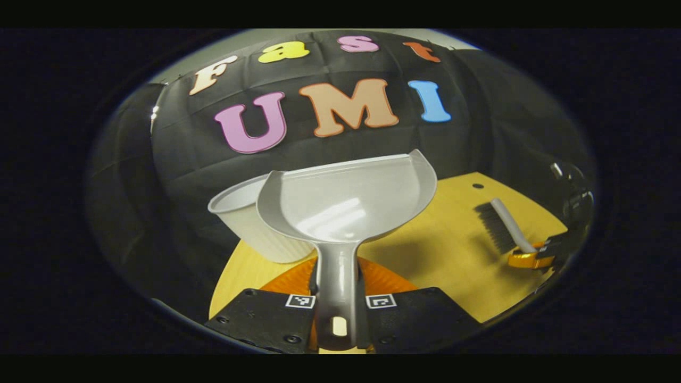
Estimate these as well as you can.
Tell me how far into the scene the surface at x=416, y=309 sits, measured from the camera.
It's roughly 2.1 inches from the lens.
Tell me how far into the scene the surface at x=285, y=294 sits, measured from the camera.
It's roughly 2.7 inches from the lens.
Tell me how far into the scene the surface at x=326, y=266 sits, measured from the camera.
It's roughly 4.3 inches from the lens.
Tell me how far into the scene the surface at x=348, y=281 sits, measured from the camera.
It's roughly 3.9 inches from the lens.
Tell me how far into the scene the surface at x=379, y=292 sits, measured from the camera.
It's roughly 3.1 inches from the lens.
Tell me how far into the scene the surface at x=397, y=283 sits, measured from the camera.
It's roughly 3.4 inches from the lens.
